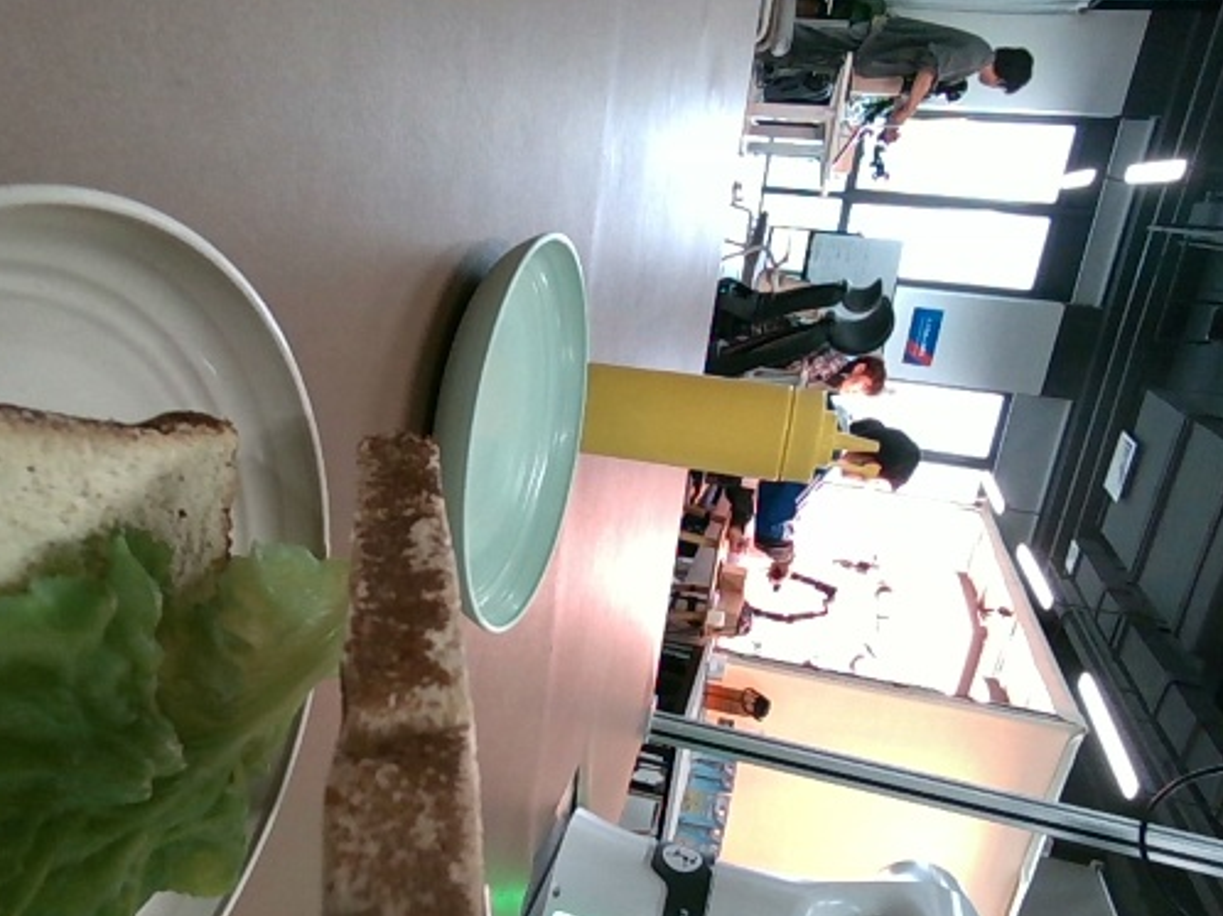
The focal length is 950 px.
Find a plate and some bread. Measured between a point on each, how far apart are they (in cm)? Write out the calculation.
Plate: at (514, 389), depth ≈ 51.0 cm
Bread: at (406, 848), depth ≈ 12.5 cm
Offset in the image plane ≈ 13.9 cm
Depth offset = 51.0 - 12.5 = 38.5 cm
Total distance = √(offset in the image plane² + depth offset²) = √(13.9² + 38.5²) = 40.9 cm
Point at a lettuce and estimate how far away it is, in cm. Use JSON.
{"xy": [82, 740], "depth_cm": 18.4}
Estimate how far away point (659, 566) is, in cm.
135.1
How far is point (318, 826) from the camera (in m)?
0.384
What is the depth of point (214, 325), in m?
0.227
